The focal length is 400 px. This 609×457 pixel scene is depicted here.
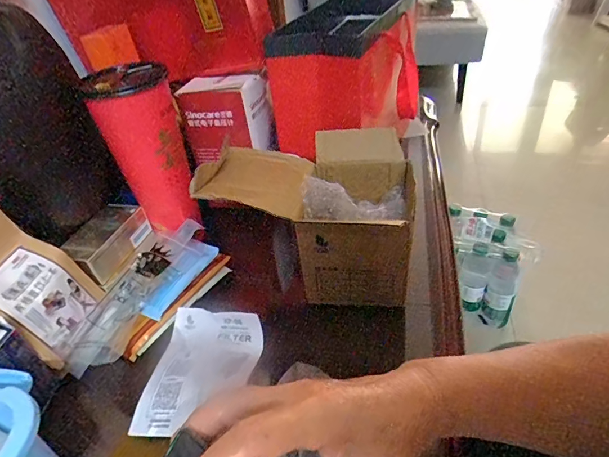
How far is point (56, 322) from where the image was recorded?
1.340 feet

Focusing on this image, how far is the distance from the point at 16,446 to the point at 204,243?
0.272m

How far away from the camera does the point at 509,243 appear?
0.909 meters

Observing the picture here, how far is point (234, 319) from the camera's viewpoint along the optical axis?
43.2cm

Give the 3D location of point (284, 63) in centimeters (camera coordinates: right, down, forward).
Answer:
(-2.7, -22.1, 53.5)

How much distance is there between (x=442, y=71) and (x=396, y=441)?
214.9 cm

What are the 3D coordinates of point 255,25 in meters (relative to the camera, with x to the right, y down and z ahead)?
(-0.062, -0.259, 0.509)

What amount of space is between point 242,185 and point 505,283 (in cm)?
74.4

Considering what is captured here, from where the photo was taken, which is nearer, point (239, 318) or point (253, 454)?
point (253, 454)

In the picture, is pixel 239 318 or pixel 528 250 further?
pixel 528 250

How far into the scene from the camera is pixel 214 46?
54.4 cm

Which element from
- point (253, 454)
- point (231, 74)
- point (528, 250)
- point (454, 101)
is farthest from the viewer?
point (454, 101)

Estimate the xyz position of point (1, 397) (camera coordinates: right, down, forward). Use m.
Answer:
(-0.220, 0.122, 0.290)

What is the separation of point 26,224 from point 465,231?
0.842 meters

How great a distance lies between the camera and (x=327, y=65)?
0.503m

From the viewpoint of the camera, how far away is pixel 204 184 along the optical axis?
39.4 centimetres

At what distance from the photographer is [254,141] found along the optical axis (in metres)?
0.559

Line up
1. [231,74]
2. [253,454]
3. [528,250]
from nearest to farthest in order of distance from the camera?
[253,454], [231,74], [528,250]

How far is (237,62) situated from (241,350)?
380mm

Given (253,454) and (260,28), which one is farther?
(260,28)

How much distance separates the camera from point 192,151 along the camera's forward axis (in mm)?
569

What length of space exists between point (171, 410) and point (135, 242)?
231 mm

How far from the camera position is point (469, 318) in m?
0.991
